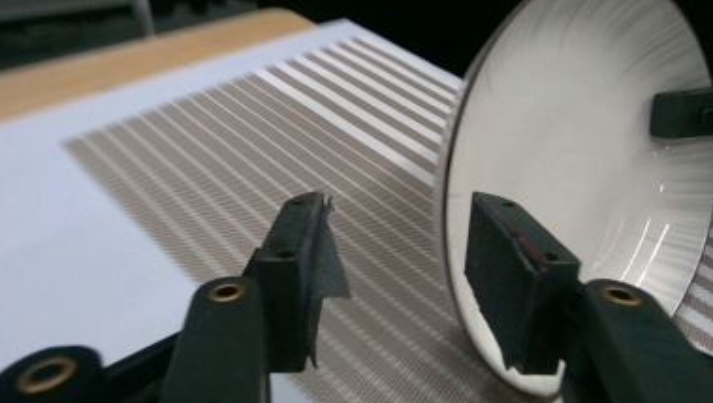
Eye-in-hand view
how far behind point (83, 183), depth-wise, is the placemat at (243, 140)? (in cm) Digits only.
4.6
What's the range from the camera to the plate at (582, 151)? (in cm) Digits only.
21.7
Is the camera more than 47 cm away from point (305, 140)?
No.
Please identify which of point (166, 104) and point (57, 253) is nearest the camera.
point (57, 253)
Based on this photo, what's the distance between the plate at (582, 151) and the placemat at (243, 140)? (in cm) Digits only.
20.8
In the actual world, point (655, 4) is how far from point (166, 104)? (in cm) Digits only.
29.5
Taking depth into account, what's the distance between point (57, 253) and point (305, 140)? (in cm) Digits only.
15.8
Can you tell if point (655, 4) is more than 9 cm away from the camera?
Yes.
